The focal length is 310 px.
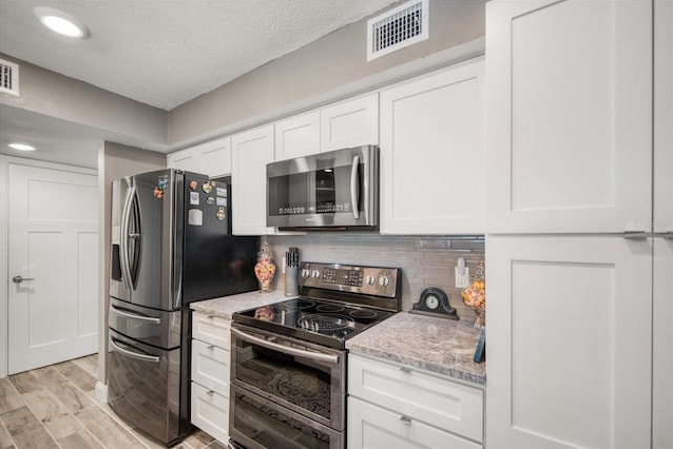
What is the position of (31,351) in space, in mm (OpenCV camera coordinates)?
(-3083, 1282, 3174)

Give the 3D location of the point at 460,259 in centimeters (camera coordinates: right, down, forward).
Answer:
(68, 19, 173)

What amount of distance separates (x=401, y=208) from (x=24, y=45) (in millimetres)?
2392

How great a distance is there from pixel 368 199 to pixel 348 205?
0.40 feet

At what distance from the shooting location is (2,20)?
163 centimetres

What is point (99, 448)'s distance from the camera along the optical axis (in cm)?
201

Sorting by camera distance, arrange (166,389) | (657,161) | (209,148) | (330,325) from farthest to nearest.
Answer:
(209,148) → (166,389) → (330,325) → (657,161)

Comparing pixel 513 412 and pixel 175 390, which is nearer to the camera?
pixel 513 412

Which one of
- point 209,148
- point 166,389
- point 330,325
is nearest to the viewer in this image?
point 330,325

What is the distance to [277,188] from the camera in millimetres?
2033

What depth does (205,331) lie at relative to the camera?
2.04 metres

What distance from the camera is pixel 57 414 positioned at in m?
2.39

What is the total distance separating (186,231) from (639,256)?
221cm

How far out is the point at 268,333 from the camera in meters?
1.64

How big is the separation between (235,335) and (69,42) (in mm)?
1960

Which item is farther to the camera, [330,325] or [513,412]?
[330,325]

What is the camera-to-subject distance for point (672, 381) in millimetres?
795

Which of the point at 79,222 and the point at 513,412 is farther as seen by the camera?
the point at 79,222

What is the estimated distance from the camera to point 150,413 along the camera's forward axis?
2083mm

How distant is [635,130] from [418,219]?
84 centimetres

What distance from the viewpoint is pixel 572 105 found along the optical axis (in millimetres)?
930

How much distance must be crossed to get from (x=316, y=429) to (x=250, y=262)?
1418mm

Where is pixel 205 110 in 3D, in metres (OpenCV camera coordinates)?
(-1.04, -0.91, 2.49)
